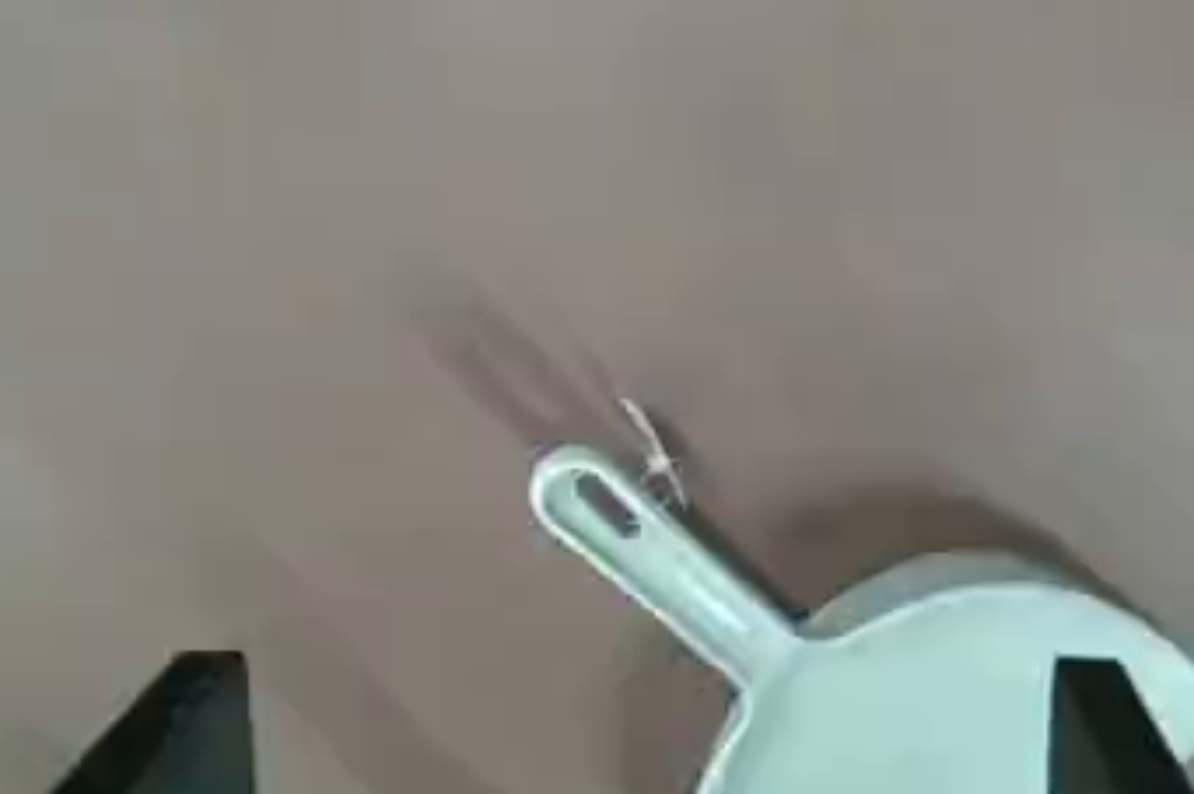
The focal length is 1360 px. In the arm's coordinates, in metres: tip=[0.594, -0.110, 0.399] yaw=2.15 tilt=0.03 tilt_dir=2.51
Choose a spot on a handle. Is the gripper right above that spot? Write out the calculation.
Handle: pixel (597, 512)
Going straight down, the gripper lands at: (703, 245)
Offset right in the image ≈ -0.042 m
Offset up in the image ≈ -0.106 m
Image right, in the arm's axes = (cos(yaw), sin(yaw)) = (cos(2.15), sin(2.15)) = (-0.547, 0.837)
Image up, in the arm's axes = (-sin(yaw), cos(yaw)) = (-0.837, -0.547)
Move = offset right * image right + offset up * image up = -0.042 * (-0.547, 0.837) + (-0.106) * (-0.837, -0.547) = (0.112, 0.023) m
Target = tip + move = (0.594, -0.110) + (0.112, 0.023) = (0.706, -0.087) m
Distance to move = sqrt(0.112^2 + 0.023^2) = 0.114 m
Lined up (within 0.02 m)? 0.114 >= 0.02, so no
